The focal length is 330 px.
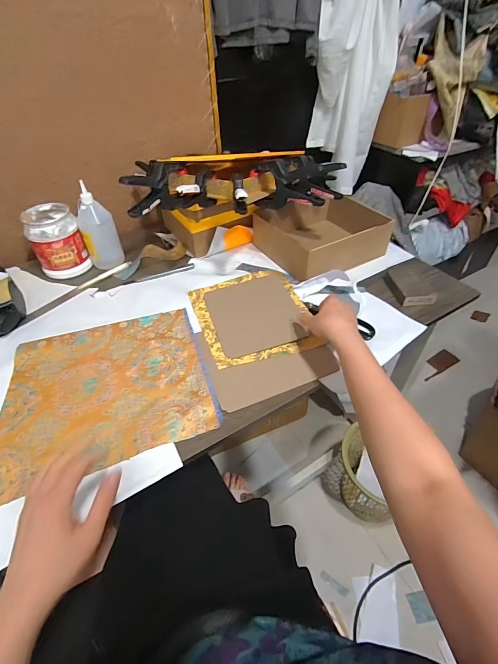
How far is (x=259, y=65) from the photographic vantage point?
36.96 inches

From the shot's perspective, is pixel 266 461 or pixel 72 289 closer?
pixel 72 289

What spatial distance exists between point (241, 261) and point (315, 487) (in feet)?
2.599

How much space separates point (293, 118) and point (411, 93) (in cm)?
38.3

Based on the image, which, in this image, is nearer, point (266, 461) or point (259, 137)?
point (259, 137)

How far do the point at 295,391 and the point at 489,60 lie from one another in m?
1.367

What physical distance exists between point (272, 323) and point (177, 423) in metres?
0.261

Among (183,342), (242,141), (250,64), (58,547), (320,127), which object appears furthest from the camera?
(320,127)

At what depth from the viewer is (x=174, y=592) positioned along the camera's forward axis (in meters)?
0.401

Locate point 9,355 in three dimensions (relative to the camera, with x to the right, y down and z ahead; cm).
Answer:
(-45.0, 4.5, 63.0)

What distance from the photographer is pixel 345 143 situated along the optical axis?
113.2 centimetres

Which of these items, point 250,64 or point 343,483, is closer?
point 250,64

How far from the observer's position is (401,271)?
75.5 centimetres

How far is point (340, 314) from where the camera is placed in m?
0.527

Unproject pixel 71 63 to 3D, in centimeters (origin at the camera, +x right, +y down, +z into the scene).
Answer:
(-38.2, -57.8, 72.2)

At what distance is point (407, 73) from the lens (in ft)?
3.470

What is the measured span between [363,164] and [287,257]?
0.744 meters

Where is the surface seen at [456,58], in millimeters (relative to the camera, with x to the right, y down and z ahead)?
(661, -871, 1067)

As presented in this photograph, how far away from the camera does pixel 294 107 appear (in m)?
1.059

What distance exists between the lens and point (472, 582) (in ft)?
0.824

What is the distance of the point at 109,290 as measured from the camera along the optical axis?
2.466ft

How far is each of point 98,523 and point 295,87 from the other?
118.6 centimetres

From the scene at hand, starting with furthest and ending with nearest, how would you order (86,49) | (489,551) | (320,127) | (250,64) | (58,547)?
(320,127) → (250,64) → (86,49) → (58,547) → (489,551)
